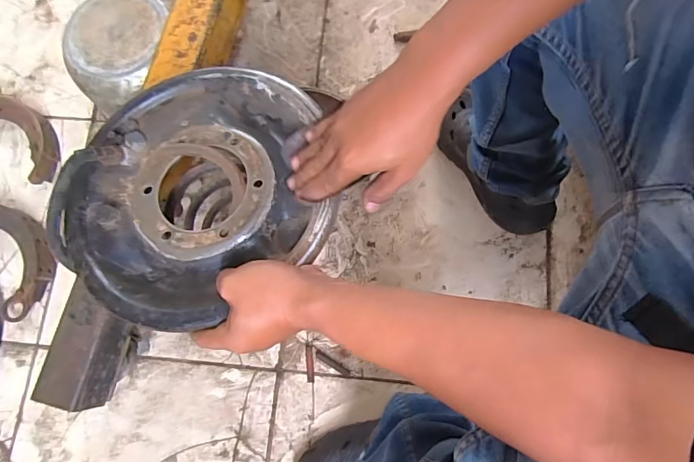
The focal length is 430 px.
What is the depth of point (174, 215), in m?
0.392
